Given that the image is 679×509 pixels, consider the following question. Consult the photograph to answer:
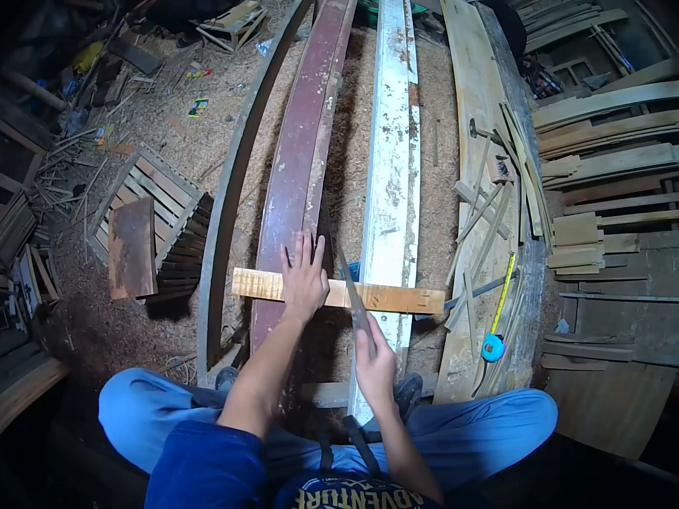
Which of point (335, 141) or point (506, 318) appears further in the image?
point (335, 141)

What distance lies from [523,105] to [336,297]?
110.3cm

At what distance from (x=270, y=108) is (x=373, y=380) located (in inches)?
50.65

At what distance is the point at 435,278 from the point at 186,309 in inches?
45.68

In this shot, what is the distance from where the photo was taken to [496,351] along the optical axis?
0.616m

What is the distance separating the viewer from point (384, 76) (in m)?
0.658

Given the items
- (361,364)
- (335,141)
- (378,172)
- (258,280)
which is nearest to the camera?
(361,364)

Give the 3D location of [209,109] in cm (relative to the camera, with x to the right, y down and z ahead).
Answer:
(-69.3, -76.8, 110.7)

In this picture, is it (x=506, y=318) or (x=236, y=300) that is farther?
(x=236, y=300)

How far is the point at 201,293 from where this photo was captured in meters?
0.569

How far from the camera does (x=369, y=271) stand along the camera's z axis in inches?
23.90

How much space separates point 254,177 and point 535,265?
1180 mm

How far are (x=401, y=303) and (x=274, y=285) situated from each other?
293 millimetres

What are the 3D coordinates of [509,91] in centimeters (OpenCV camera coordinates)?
(71.0, -70.6, 77.5)

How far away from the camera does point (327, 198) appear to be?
1.057m

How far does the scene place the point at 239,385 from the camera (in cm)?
28.0

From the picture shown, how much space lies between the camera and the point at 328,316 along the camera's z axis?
3.397 feet

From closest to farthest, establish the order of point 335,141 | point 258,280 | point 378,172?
point 258,280 → point 378,172 → point 335,141

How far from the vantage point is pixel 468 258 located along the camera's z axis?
2.209ft

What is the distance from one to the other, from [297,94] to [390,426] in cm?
77.0

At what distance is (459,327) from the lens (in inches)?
25.93

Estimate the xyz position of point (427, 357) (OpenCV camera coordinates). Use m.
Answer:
(0.435, 0.515, 1.187)
